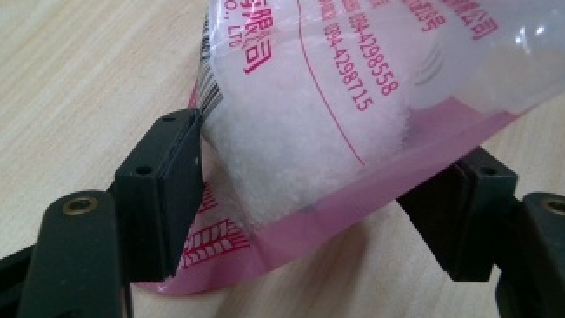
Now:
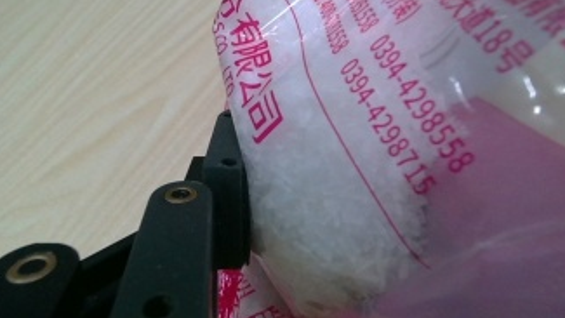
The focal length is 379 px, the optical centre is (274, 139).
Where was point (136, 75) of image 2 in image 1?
out of view
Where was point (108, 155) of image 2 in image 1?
out of view
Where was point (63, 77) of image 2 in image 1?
out of view
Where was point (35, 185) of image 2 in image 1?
out of view
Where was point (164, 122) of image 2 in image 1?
[55, 0]
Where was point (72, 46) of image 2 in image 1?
out of view
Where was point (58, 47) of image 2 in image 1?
out of view
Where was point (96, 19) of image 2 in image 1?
out of view
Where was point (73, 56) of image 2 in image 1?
out of view
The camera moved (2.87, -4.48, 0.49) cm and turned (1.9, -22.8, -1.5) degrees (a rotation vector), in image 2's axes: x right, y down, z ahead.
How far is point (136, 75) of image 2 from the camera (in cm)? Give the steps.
In image 1: out of view, so can't triangulate
Depth ≈ 19.3 cm
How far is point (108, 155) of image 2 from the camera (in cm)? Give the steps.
In image 1: out of view, so can't triangulate
Depth ≈ 17.0 cm
